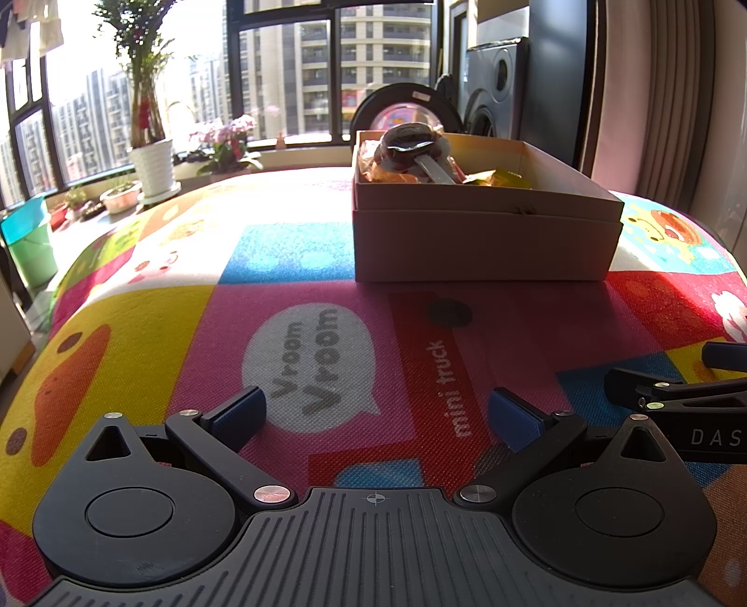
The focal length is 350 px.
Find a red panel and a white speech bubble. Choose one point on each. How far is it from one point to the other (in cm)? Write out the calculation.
Red panel: at (444, 388), depth ≈ 16.8 cm
White speech bubble: at (311, 369), depth ≈ 17.9 cm
Offset across the image ≈ 6.8 cm
Depth offset = 17.9 − 16.8 = 1.1 cm
Total distance = √(offset across the image² + depth offset²) = √(6.8² + 1.1²) = 6.9 cm
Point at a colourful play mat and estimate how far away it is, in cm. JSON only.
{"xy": [140, 327], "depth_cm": 19.6}
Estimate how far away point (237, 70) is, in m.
1.859
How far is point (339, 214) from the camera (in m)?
0.330
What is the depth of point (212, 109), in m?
2.024
